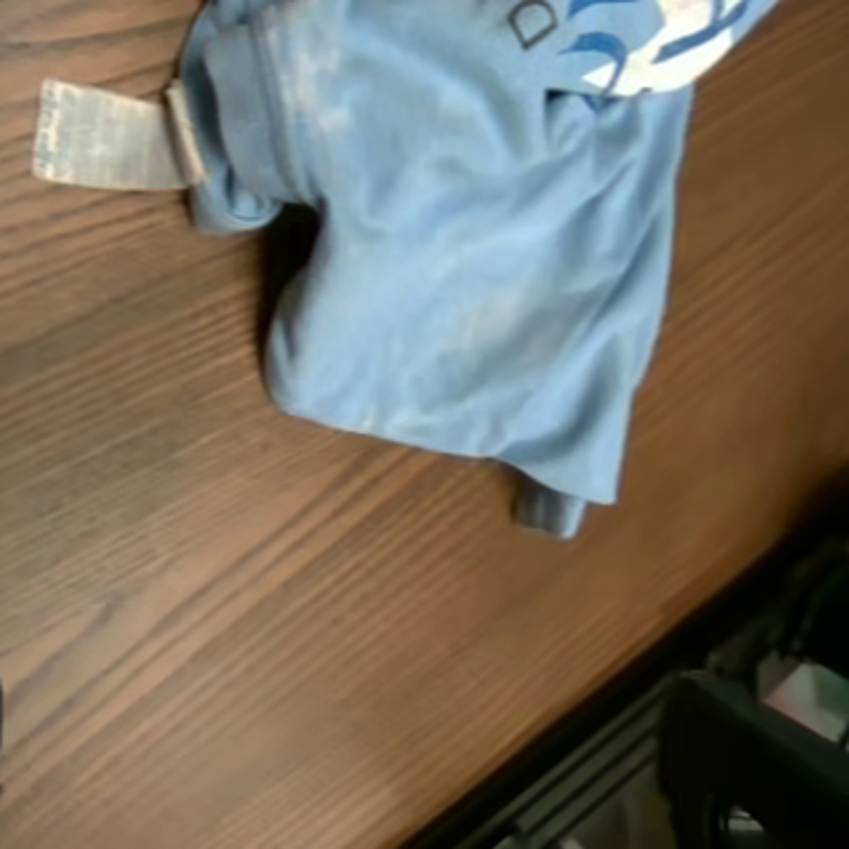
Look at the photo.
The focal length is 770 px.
With the gripper as reference, the blue cloth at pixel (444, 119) sits to the right.
The fingertips would draw even with the blue cloth after a forward move of 15.8cm.
